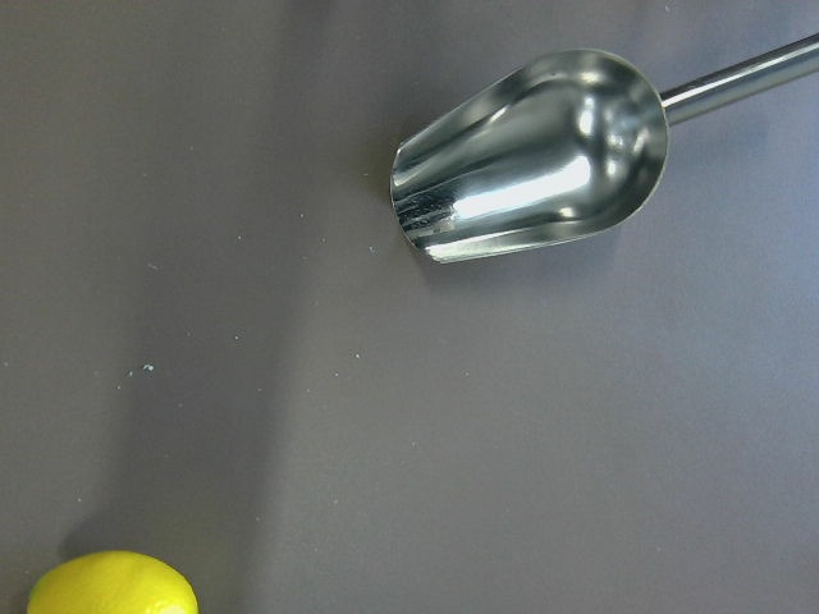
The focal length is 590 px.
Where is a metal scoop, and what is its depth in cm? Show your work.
Pixel: (547, 159)
Endpoints: (565, 53), (648, 197)
Size in the image = √((648 - 565)² + (197 - 53)²) = 166 px
Actual size ≈ 8.8 cm
Depth = focal length × actual size / size in the image = 590 × 8.8 / 166 = 31.3 cm
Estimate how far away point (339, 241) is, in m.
0.34
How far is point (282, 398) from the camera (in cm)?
34.6
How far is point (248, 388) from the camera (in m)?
0.34
